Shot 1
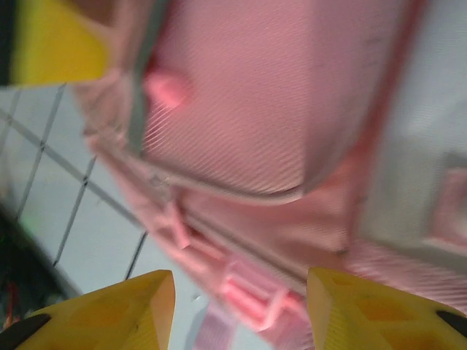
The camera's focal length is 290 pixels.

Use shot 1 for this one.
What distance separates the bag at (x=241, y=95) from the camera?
Roughly 128 mm

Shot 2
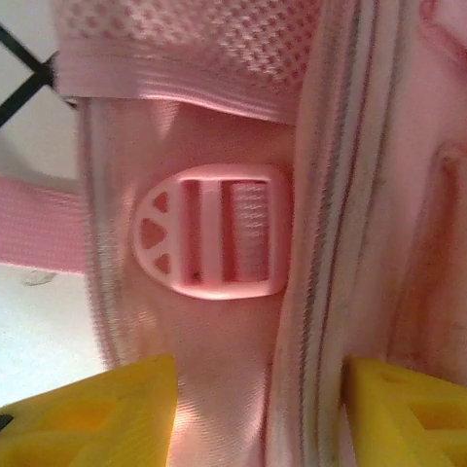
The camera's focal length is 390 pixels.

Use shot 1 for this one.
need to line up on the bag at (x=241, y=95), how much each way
Right 1 mm / up 48 mm

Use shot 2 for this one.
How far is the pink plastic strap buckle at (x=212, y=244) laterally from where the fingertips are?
Left 11 mm

